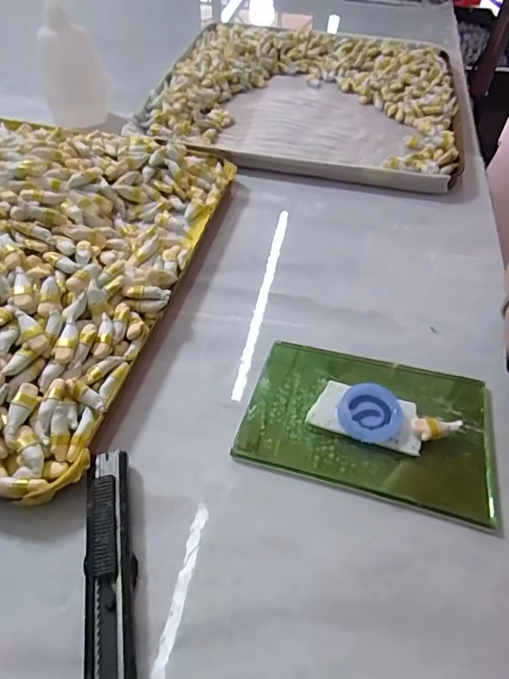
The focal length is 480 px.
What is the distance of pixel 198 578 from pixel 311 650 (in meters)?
0.044

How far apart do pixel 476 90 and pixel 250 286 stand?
2.581 feet

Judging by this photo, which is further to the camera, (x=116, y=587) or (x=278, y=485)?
(x=278, y=485)

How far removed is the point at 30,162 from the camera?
0.267 metres

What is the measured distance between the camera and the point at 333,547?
0.592 feet

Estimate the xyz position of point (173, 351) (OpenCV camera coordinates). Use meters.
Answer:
(-0.040, 0.006, 0.236)

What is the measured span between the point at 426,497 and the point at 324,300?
11.5cm

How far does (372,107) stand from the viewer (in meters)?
0.400

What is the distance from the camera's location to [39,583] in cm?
16.9

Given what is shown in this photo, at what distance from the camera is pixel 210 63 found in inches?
16.03

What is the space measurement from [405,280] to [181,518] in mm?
179

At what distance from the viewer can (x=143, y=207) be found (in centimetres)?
29.5

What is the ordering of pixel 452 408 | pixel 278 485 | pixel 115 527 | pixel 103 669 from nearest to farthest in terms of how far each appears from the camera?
pixel 103 669
pixel 115 527
pixel 278 485
pixel 452 408

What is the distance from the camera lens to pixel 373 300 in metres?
0.262

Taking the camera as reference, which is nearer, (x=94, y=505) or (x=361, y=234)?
(x=94, y=505)

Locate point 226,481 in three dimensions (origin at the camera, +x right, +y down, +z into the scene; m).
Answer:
(-0.011, 0.058, 0.194)

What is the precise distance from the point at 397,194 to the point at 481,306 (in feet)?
0.357

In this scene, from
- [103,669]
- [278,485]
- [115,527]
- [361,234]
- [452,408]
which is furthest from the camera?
[361,234]

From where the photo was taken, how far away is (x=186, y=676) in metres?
0.153

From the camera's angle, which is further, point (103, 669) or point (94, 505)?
point (94, 505)

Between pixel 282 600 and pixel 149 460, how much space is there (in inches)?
2.92

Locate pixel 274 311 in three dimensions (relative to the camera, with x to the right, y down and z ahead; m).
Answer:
(0.011, -0.015, 0.255)

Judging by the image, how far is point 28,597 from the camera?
0.166 m
